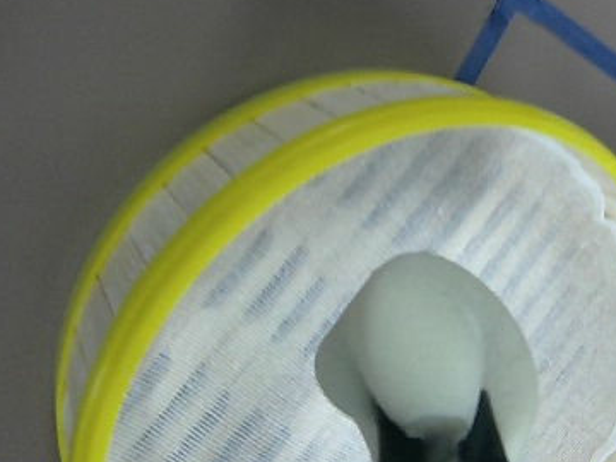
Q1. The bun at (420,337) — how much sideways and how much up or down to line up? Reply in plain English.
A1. Slide 0.2 centimeters to the left and 2.2 centimeters up.

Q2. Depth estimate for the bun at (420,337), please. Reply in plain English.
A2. 15.5 centimeters, roughly.

